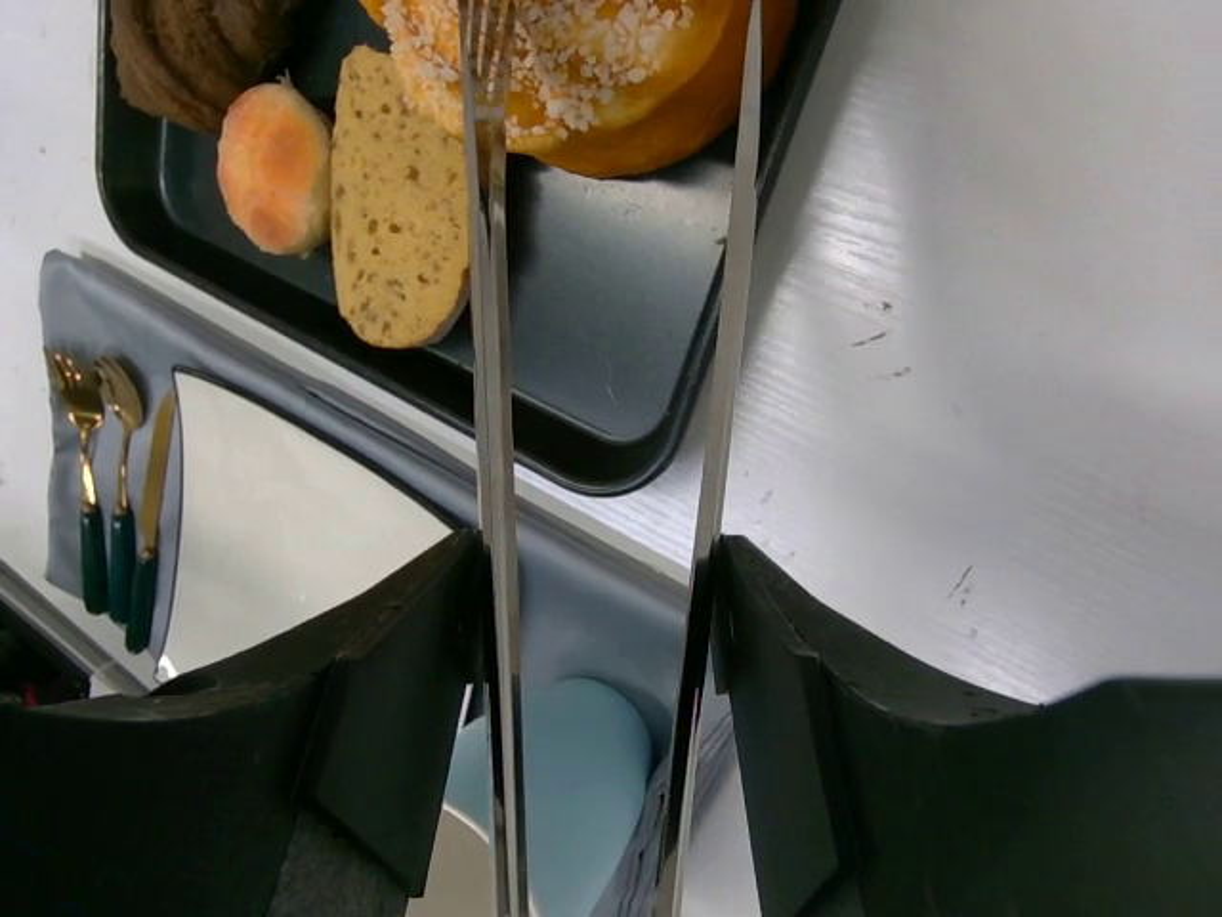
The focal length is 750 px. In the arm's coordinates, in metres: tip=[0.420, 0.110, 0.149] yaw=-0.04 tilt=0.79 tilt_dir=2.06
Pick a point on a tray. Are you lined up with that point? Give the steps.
Tray: pixel (613, 258)
Going straight down, the gripper lands at: (785, 438)
Offset right in the picture: about -0.068 m
Offset up in the picture: about 0.062 m
Picture right, in the arm's axes = (cos(yaw), sin(yaw)) = (cos(-0.04), sin(-0.04)) = (0.999, -0.040)
Picture up, in the arm's axes = (-sin(yaw), cos(yaw)) = (0.040, 0.999)
Move = offset right * picture right + offset up * picture up = -0.068 * (0.999, -0.040) + 0.062 * (0.040, 0.999) = (-0.065, 0.065) m
Goal = tip + move = (0.420, 0.110) + (-0.065, 0.065) = (0.355, 0.175) m
Distance to move = sqrt((-0.065)^2 + 0.065^2) = 0.092 m
Lined up (within 0.02 m)? 0.092 >= 0.02, so no
